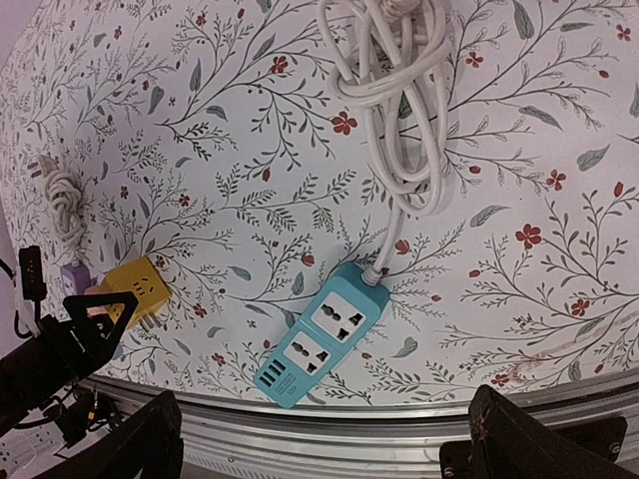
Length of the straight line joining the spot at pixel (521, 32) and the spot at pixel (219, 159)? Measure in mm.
272 mm
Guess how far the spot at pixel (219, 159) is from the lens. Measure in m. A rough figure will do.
0.30 m
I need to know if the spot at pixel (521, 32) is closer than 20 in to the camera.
yep
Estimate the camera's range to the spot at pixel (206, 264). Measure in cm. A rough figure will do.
34 cm
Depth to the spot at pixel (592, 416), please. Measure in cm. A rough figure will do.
22 cm
